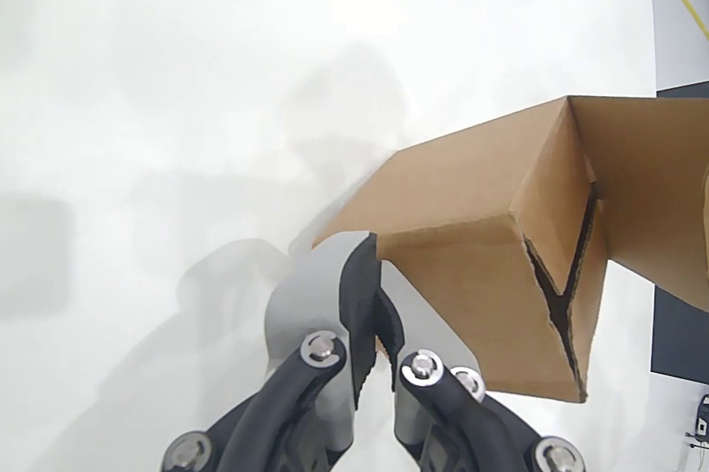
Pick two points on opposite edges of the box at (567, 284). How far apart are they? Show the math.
Physical size ≈ 11.8 cm
Edges: (565, 399), (571, 97)
Apparent size = √((571 − 565)² + (399 − 97)²) = 302 px
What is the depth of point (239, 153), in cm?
14.3
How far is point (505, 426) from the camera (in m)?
0.077
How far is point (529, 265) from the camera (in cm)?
10.9
